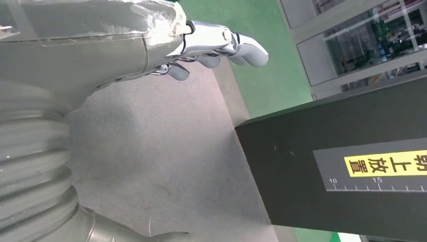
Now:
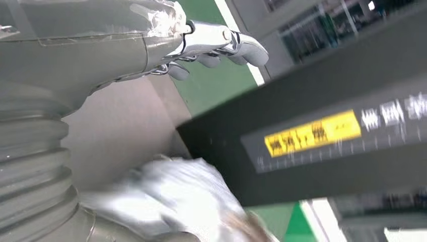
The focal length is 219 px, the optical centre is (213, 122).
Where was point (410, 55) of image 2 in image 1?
out of view
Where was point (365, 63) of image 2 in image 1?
out of view
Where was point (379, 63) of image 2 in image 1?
out of view
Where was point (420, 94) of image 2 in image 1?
out of view
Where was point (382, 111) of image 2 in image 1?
out of view
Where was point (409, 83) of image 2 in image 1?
out of view
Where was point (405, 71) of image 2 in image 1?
out of view
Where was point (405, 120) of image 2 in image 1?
out of view
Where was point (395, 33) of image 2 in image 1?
out of view
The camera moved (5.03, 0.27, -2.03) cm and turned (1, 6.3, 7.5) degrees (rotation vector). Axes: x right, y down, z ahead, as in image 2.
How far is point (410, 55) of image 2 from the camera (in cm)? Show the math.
Match in image 1: out of view, so can't triangulate
Depth: about 15.7 cm
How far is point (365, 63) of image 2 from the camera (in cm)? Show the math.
Match in image 1: out of view, so can't triangulate
Depth: about 17.1 cm
